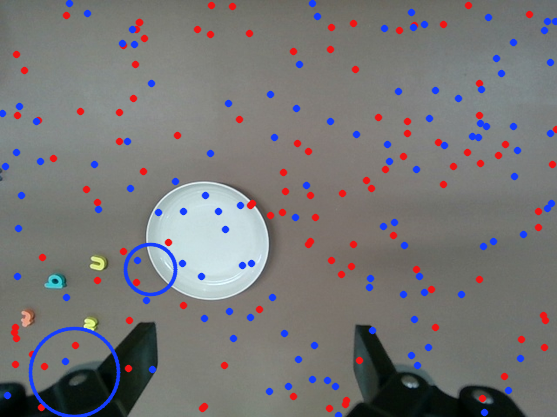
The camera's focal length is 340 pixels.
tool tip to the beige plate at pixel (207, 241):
16 in
